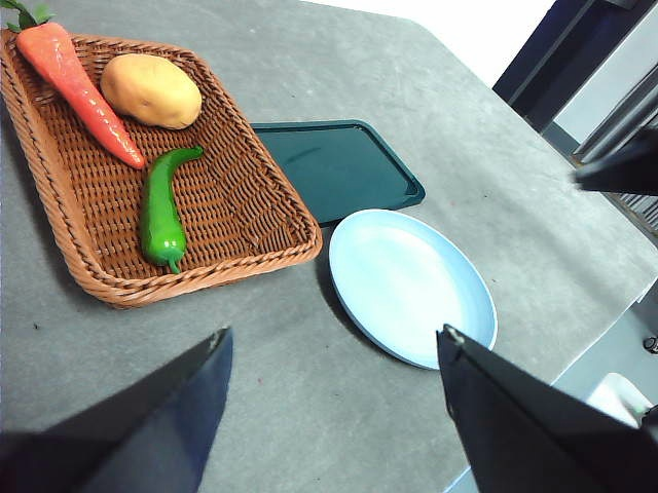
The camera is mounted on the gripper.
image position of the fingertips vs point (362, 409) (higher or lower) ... Higher.
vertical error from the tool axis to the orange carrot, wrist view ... Up 59 millimetres.
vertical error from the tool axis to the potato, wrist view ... Up 55 millimetres.
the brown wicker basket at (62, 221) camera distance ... 301 millimetres.
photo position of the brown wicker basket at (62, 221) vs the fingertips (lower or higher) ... Higher.
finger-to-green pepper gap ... 291 millimetres.
